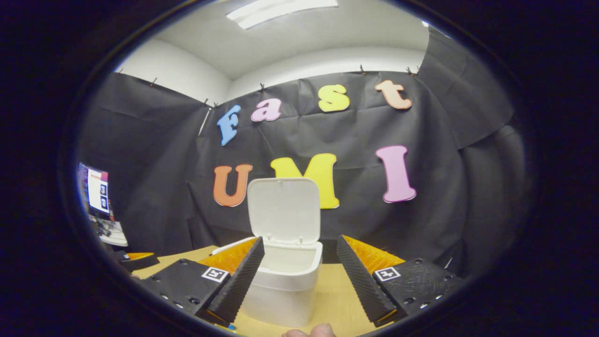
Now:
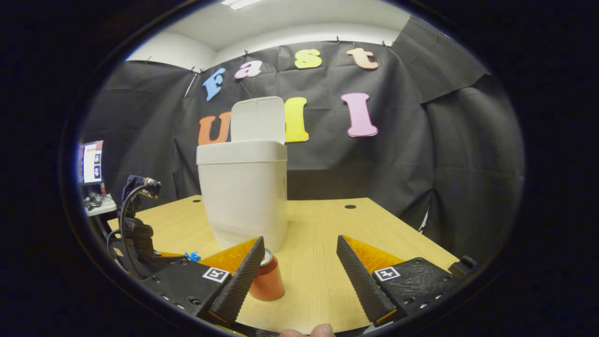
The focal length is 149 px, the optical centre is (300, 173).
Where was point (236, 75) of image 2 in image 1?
[252, 116]
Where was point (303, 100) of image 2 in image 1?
[332, 157]
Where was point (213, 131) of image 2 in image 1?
[230, 185]
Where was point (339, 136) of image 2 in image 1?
[374, 203]
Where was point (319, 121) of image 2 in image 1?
[351, 185]
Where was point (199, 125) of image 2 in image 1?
[214, 174]
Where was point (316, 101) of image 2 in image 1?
[346, 158]
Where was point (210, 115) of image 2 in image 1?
[226, 165]
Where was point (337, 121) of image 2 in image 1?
[371, 184]
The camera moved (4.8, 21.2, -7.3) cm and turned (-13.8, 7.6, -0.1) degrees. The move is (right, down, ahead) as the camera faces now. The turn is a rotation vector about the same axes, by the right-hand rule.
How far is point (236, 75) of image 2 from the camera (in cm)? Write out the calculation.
Same point in image 1: (252, 116)
Lens distortion: too large to triangulate
Estimated depth: about 85.4 cm
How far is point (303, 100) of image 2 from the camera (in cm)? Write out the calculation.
Same point in image 1: (332, 157)
Lens distortion: too large to triangulate
Estimated depth: about 77.2 cm
